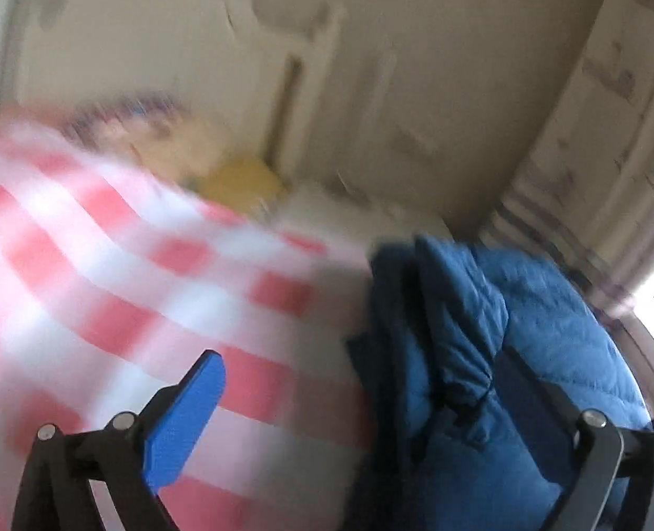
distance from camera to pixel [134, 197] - 307 millimeters.
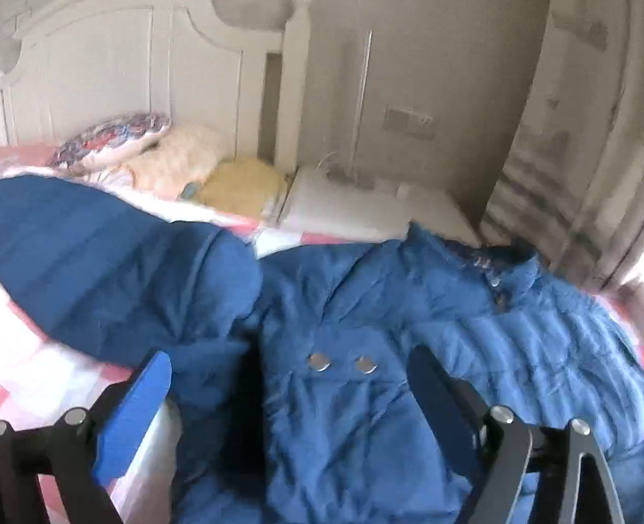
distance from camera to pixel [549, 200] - 661 millimeters.
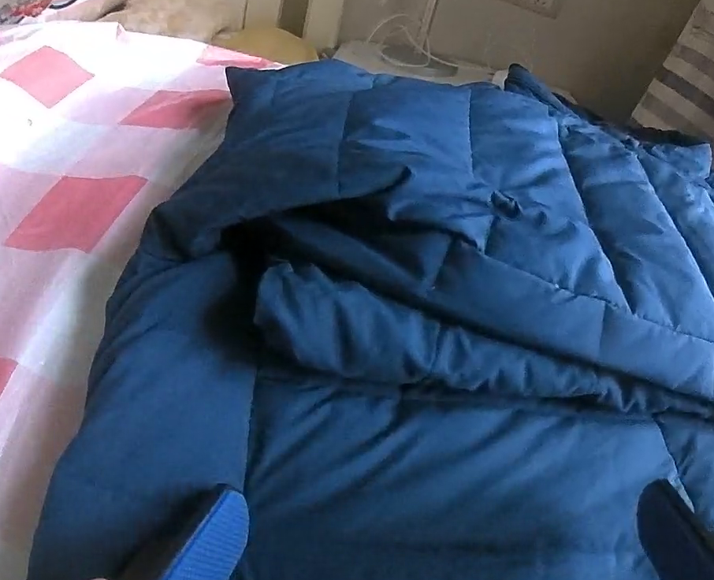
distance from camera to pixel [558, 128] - 237 millimeters.
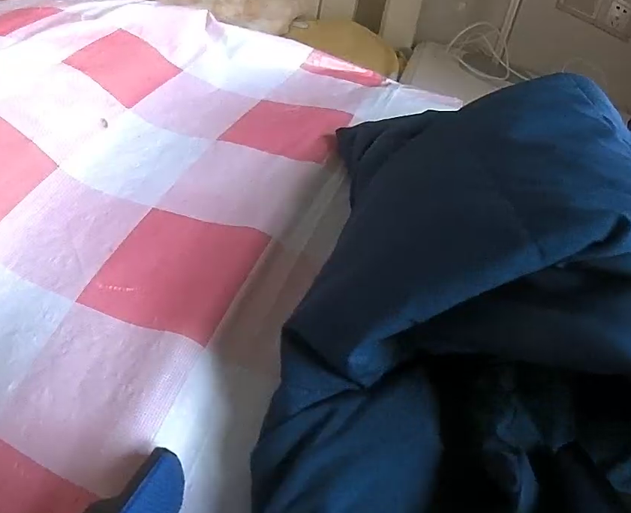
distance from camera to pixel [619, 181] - 97 millimeters.
